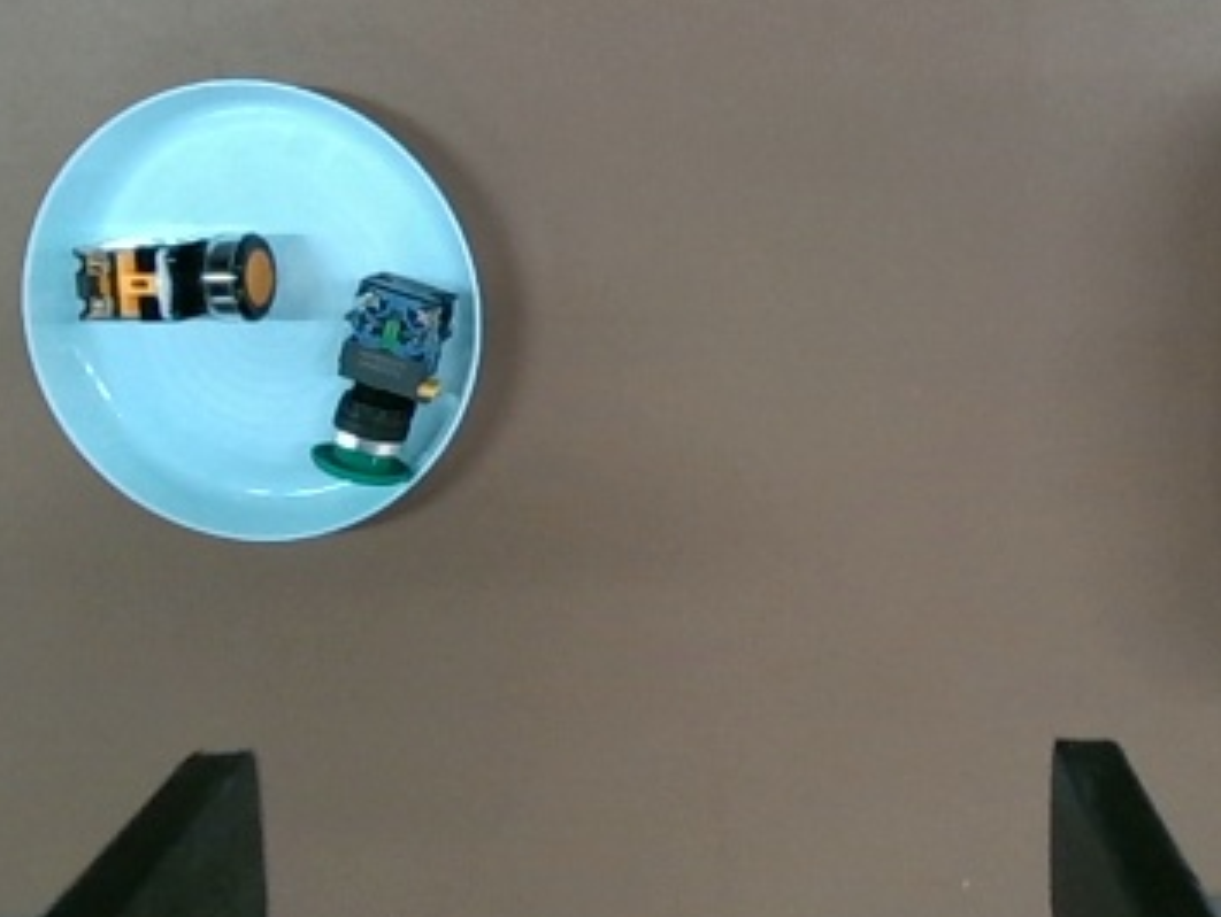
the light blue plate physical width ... 184 mm
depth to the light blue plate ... 552 mm
